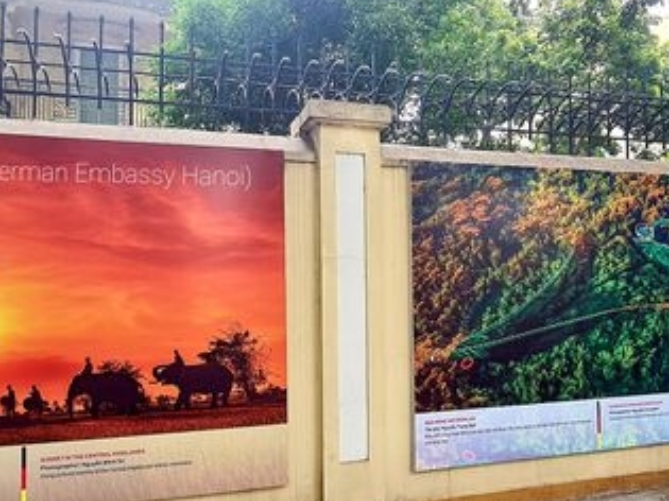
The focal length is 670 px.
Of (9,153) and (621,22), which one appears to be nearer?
(9,153)

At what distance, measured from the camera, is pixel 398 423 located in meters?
4.40

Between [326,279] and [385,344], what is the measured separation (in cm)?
60

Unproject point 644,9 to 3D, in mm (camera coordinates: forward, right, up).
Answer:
(11550, 5319, 4128)

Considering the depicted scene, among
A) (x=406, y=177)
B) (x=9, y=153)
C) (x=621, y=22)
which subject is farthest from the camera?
(x=621, y=22)

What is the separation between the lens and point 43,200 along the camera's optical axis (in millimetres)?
3827

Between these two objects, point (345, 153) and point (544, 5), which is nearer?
point (345, 153)

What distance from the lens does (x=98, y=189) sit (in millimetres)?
3916

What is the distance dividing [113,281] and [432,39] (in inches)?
284

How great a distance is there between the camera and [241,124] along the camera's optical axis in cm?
532

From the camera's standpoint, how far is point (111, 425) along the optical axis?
3.86 meters

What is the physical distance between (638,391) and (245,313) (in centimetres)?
302

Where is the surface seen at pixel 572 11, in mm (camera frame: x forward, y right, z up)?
(12280, 4333, 4344)

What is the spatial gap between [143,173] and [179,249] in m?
0.50

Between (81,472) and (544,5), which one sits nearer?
(81,472)

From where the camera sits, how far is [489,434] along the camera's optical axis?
456 centimetres

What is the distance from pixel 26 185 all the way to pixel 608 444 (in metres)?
4.28

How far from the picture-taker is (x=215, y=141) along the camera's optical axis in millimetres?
4152

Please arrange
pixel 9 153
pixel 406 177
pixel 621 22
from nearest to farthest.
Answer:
pixel 9 153 < pixel 406 177 < pixel 621 22

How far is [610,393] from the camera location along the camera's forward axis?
4.90m

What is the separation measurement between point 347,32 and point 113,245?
20.3 ft

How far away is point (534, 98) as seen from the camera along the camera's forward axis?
212 inches

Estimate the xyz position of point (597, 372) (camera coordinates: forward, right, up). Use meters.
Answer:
(4.86, 1.92, -0.89)
